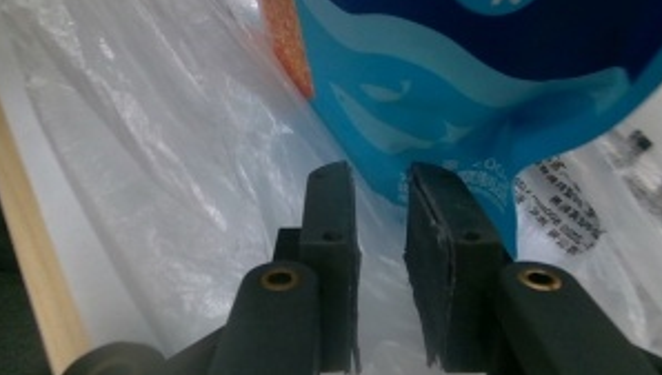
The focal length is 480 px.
point (218, 3) depth value = 227 mm
d(point (574, 305), point (325, 180)) = 51 mm
point (325, 180) or point (574, 305) in front = Point (574, 305)
distance point (18, 32) to point (532, 149) = 244 mm
depth excess of point (18, 32) over point (249, 240) = 69 mm
estimated depth of point (623, 136) = 170 mm
